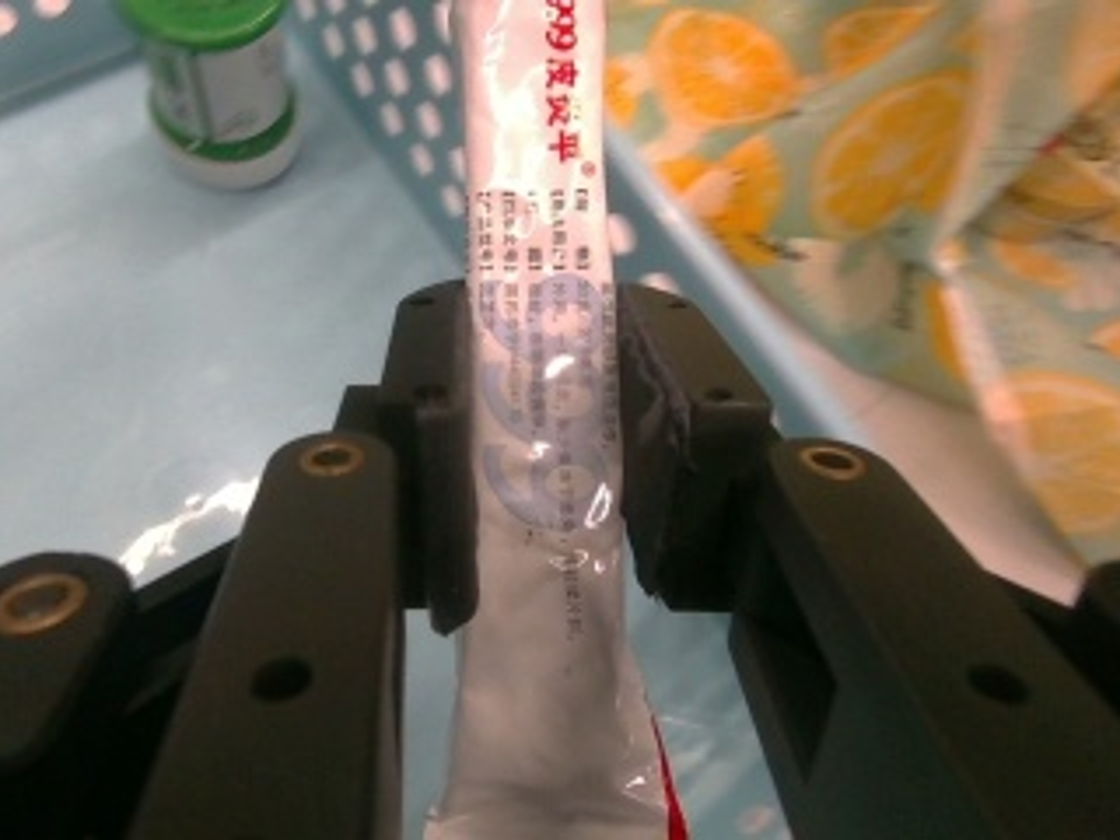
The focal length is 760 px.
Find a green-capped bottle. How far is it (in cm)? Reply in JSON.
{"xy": [208, 82], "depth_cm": 18.2}
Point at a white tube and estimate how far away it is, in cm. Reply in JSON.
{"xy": [537, 159], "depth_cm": 9.3}
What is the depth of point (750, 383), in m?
0.09
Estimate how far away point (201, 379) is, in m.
0.20
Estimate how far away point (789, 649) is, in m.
0.08
